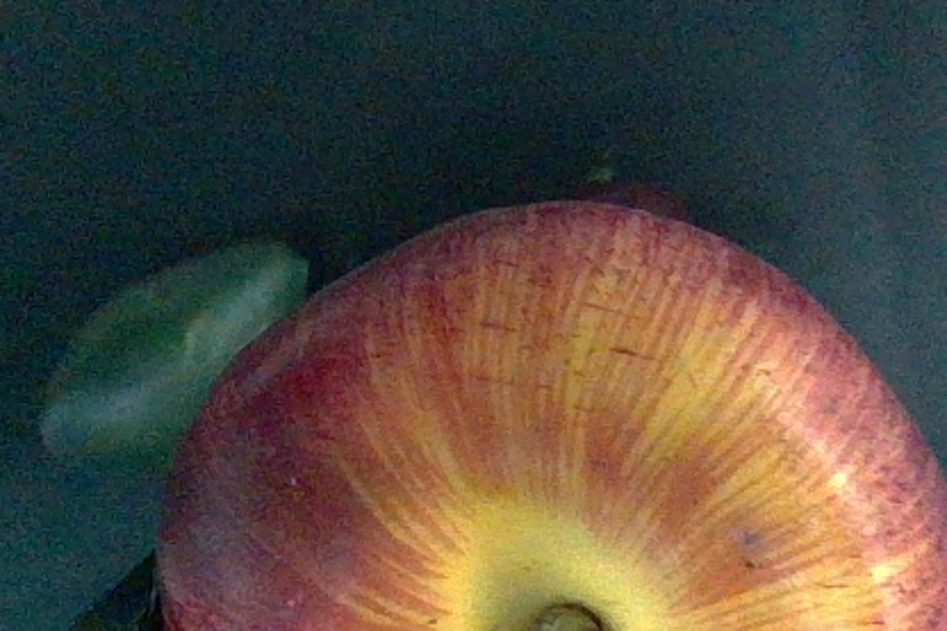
- Quick one: fingertip distance to the apple @ (563, 563)? (in metres) Roughly is fine. Format: JSON
- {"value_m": 0.03}
